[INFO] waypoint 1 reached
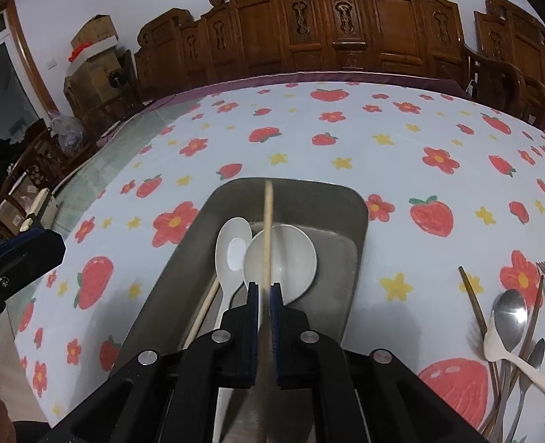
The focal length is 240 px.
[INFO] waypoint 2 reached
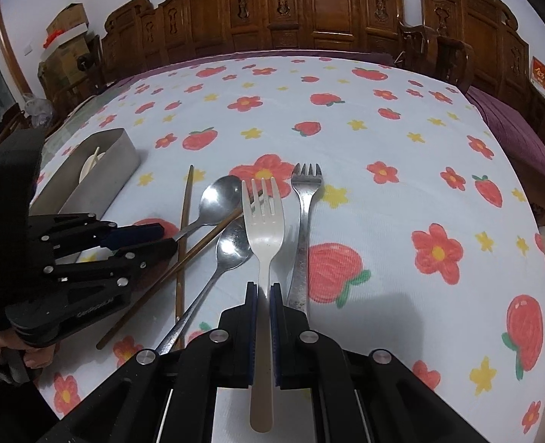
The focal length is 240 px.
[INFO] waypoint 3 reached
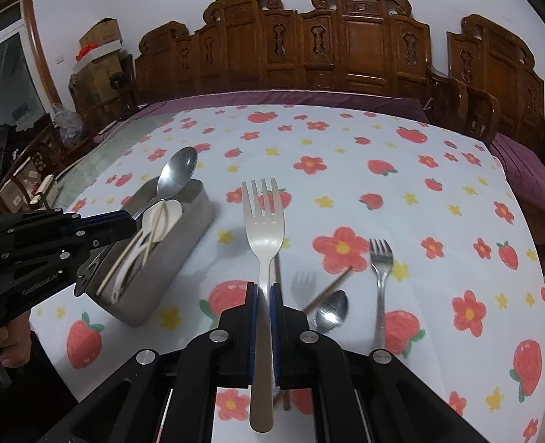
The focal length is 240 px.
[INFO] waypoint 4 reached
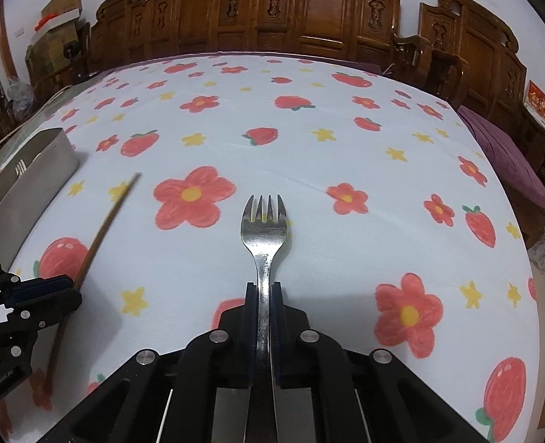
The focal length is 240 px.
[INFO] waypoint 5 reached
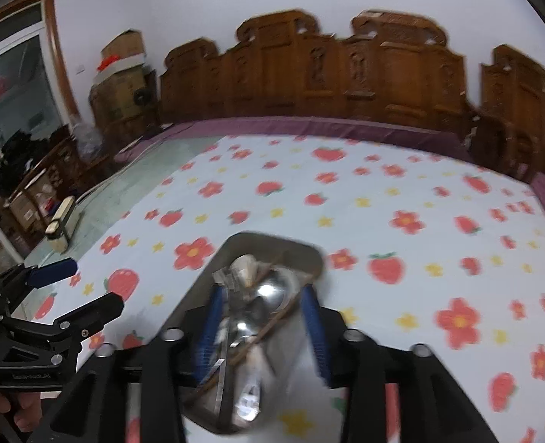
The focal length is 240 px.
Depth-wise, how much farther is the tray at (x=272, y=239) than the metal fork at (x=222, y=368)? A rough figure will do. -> 3 inches
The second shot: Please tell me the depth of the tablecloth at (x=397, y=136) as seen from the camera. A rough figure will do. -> 10 inches
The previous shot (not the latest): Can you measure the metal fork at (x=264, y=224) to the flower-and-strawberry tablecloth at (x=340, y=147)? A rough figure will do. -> 5 inches
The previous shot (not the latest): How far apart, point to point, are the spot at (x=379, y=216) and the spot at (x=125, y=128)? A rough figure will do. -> 13 inches
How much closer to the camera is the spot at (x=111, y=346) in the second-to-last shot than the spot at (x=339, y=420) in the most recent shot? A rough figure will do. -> 2 inches
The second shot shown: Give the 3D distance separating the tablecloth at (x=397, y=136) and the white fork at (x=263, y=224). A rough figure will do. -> 9 inches
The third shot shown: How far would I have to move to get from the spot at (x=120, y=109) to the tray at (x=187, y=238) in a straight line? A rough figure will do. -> 74 inches
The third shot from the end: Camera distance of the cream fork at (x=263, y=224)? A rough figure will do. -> 6 inches
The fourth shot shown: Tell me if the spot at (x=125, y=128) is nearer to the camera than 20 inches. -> yes
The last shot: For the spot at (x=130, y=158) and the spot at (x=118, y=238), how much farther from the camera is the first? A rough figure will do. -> 31 inches
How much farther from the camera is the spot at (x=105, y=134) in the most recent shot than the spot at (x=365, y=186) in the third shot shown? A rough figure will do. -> 39 inches
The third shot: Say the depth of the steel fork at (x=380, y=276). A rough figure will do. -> 9 inches
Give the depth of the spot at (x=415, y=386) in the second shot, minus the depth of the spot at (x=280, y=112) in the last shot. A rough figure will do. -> -48 inches
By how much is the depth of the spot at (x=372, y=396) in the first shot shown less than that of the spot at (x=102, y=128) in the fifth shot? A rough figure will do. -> 52 inches
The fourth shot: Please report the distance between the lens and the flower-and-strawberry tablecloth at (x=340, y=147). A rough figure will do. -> 9 inches
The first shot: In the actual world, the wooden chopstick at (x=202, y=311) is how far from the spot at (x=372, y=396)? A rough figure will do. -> 6 inches
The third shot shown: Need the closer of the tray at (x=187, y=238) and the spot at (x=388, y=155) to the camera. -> the tray at (x=187, y=238)
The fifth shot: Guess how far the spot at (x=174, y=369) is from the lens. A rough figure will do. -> 2 inches
